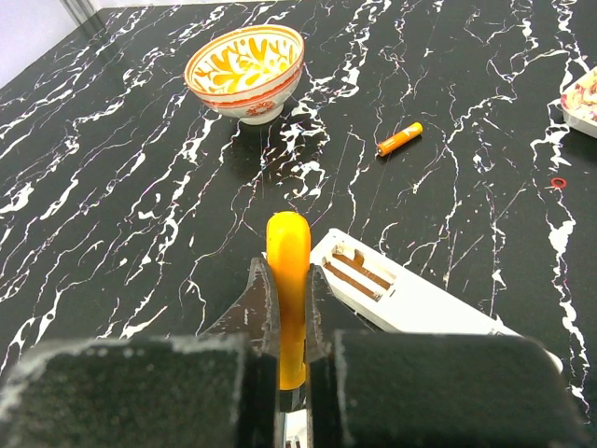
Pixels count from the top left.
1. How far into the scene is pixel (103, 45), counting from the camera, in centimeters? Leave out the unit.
56.3
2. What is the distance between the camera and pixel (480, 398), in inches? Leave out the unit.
1.4
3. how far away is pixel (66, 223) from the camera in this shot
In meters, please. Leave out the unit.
0.338
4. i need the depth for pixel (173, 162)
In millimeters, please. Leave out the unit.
359
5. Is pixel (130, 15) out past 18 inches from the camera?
yes
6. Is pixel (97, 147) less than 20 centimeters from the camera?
no
